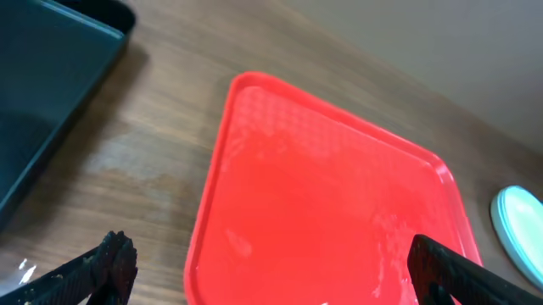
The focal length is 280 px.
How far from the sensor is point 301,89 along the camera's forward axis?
418 mm

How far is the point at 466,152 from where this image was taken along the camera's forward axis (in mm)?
570

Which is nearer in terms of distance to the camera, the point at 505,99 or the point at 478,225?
the point at 478,225

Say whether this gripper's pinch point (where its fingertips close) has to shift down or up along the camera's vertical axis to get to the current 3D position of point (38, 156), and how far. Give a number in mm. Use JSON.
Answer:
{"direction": "up", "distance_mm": 32}

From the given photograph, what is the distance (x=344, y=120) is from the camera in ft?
1.360

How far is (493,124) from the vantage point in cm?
71.4

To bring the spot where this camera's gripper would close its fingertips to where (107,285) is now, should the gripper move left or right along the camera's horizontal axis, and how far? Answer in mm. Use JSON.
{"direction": "left", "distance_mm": 48}

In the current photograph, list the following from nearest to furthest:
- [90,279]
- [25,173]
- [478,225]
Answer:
[90,279], [25,173], [478,225]

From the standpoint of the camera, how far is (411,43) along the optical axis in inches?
22.10

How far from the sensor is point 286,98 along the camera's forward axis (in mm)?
385

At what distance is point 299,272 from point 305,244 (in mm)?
29

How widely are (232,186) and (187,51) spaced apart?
0.189 meters

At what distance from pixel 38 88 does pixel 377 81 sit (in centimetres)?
51.5

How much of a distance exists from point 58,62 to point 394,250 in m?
0.424

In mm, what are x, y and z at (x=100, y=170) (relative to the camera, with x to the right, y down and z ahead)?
(-148, 15, 236)

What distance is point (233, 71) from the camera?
370 mm

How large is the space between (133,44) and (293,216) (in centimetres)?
26.8

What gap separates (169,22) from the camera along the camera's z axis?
0.359 metres

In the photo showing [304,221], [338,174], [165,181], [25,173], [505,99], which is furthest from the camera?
[505,99]

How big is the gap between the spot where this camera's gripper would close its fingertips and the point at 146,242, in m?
0.171

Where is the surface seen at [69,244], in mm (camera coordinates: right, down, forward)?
(-151, 68, 203)

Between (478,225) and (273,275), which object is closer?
(273,275)

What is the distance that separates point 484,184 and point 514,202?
58 millimetres

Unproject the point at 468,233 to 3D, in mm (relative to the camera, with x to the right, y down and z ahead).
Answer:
(299, 122, 415)

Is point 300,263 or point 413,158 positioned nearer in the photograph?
point 300,263

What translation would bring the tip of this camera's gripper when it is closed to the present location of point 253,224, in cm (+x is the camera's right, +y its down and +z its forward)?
(-1.8, 3.7, 18.0)

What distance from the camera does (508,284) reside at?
63 mm
